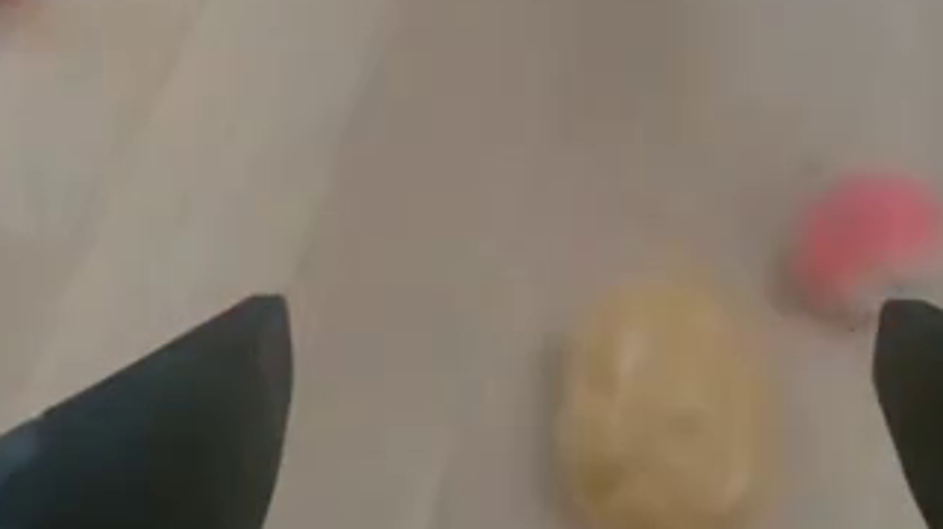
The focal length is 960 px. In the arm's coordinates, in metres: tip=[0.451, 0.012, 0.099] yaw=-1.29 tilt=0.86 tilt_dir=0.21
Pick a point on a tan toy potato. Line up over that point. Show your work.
Tan toy potato: pixel (665, 454)
Spot straight below the gripper: (485, 523)
Gap right in the picture ≈ 0.030 m
Gap up in the picture ≈ 0.007 m
Picture right, in the arm's axes = (cos(yaw), sin(yaw)) = (cos(-1.29), sin(-1.29)) = (0.277, -0.961)
Picture up, in the arm's axes = (-sin(yaw), cos(yaw)) = (0.961, 0.277)
Move = gap right · picture right + gap up · picture up = 0.030 · (0.277, -0.961) + 0.007 · (0.961, 0.277) = (0.015, -0.027) m
New position = tip + move = (0.451, 0.012) + (0.015, -0.027) = (0.466, -0.015) m
Distance to move = √(0.015² + (-0.027)²) = 0.031 m
Already lined up (within 0.02 m)? 0.031 ≥ 0.02, so no
